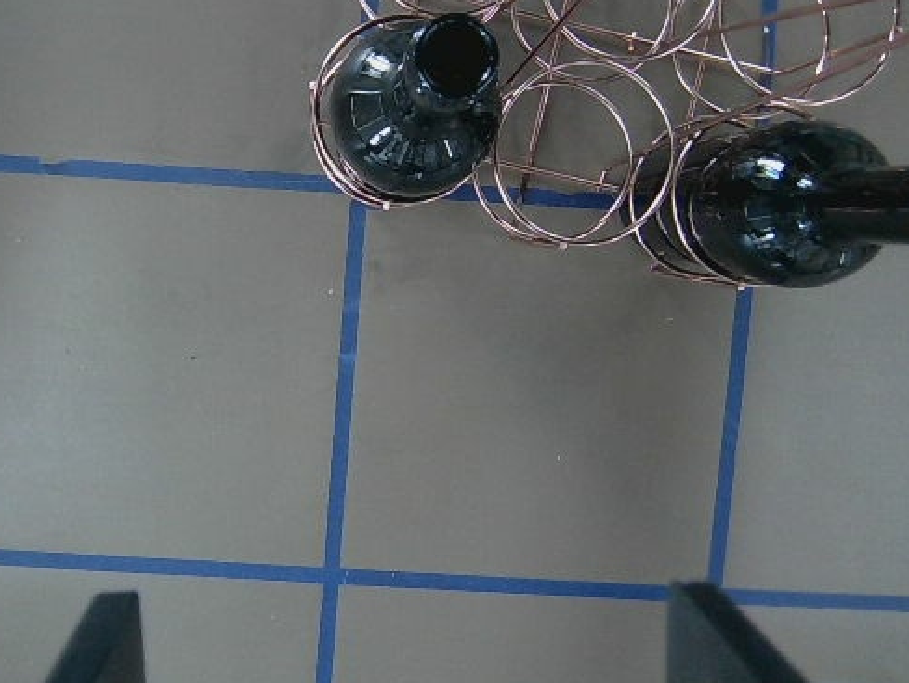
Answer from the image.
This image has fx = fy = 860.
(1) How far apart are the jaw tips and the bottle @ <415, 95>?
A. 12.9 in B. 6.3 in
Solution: B.
